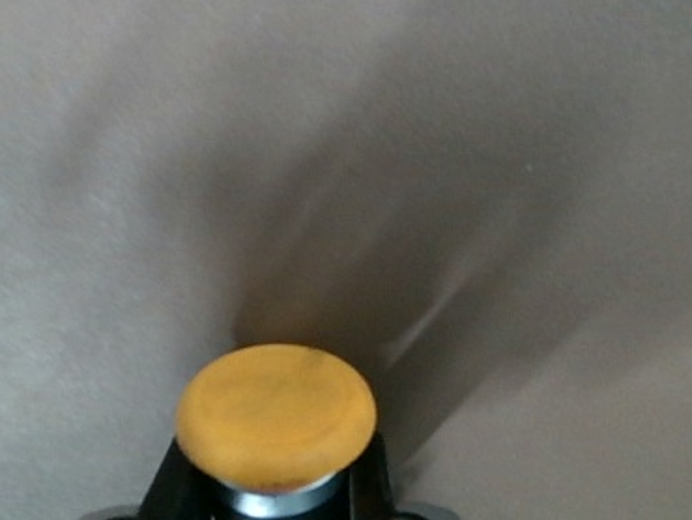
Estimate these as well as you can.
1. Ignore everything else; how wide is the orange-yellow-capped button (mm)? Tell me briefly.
Approximately 38 mm.
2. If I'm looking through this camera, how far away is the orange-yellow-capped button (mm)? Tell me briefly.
Roughly 135 mm.
